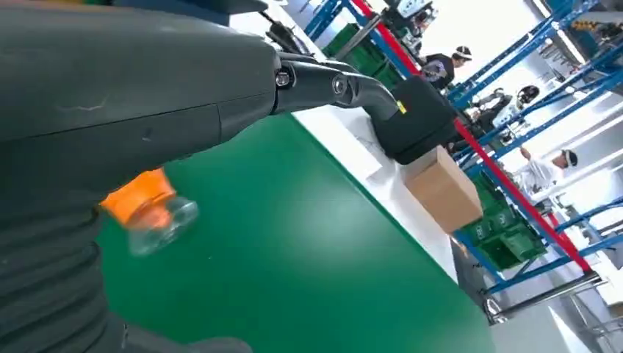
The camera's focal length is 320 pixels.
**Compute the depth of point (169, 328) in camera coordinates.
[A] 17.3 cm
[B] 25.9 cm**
B

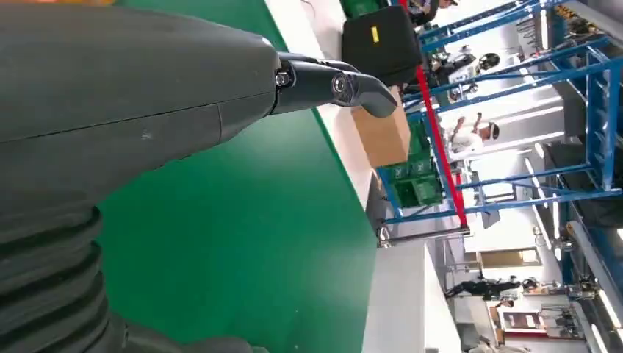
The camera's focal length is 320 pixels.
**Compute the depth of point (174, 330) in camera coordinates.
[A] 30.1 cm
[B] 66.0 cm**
A

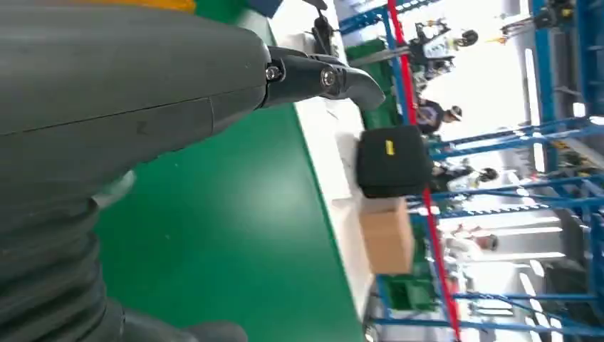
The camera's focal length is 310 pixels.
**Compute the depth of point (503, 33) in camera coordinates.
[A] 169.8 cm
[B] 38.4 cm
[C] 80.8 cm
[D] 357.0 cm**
D

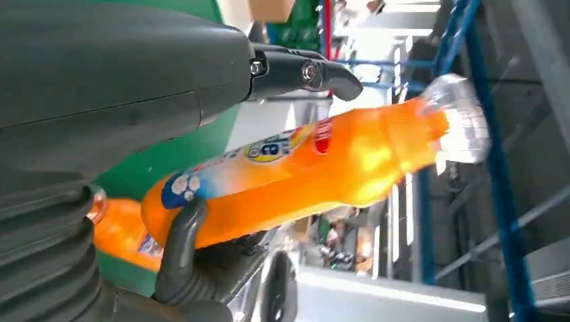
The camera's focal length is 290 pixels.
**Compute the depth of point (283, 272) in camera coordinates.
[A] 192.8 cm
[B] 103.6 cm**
A

